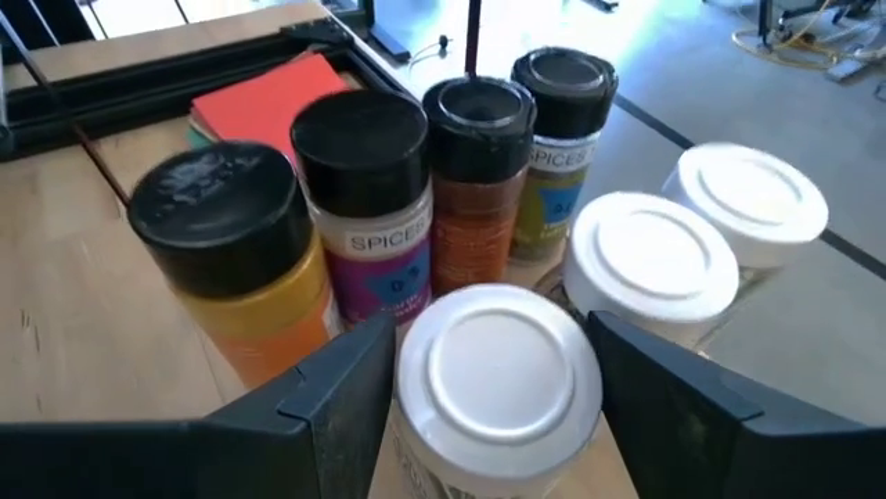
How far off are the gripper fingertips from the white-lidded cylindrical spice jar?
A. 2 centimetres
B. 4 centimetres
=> A
